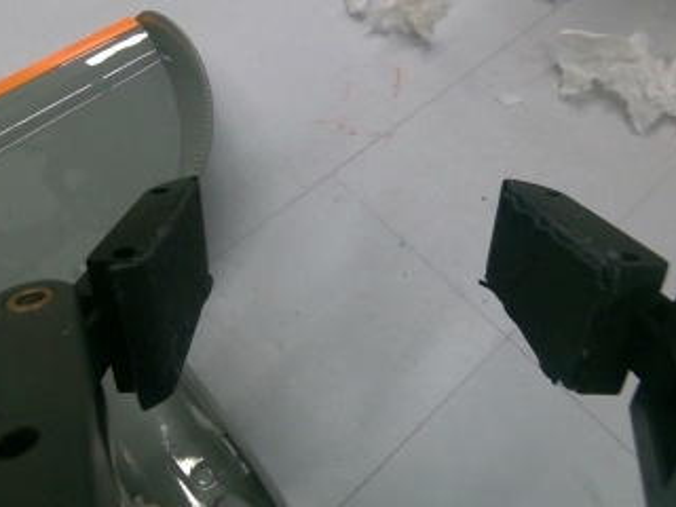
Input: How long would a straight line from the point at [406, 77] to the dustpan @ [11, 199] be, in centimetres? No need to be exact. Answer in a sentence.
Output: The distance of the point at [406, 77] from the dustpan @ [11, 199] is about 18 cm.
Input: How far is the point at [434, 400] from where the picture was taken, in centimetres? No need to be exact. Answer in a sentence.
Output: Measured from the camera, the point at [434, 400] is 15 cm away.
Input: please estimate depth for the dustpan @ [11, 199]
Report lengths in centimetres. No need to be exact. Answer in a sentence.
Output: The distance from the camera to the dustpan @ [11, 199] is 19 cm.
Input: For this image, is the point at [668, 241] less than 10 cm away from the camera?
Output: No
Input: I need to know: is the point at [664, 212] nearer the camera than the point at [214, 32] is?
Output: Yes
Input: From this vantage point, how far off is the point at [214, 174], in centimetres? No need to be exact. Answer in a sentence.
Output: Relative to the camera, the point at [214, 174] sits at a depth of 19 cm.
Input: Give the 3D distance separating the point at [539, 222] and the point at [214, 32]. Report lengths in centimetres. No need to be exact. Answer in a sentence.
Output: The distance separating the point at [539, 222] and the point at [214, 32] is roughly 20 cm.
Input: Give the depth of the point at [406, 77] relative to the camera. Report lengths in centimetres. No need to be exact. Answer in a sentence.
Output: The distance from the camera to the point at [406, 77] is 22 cm.
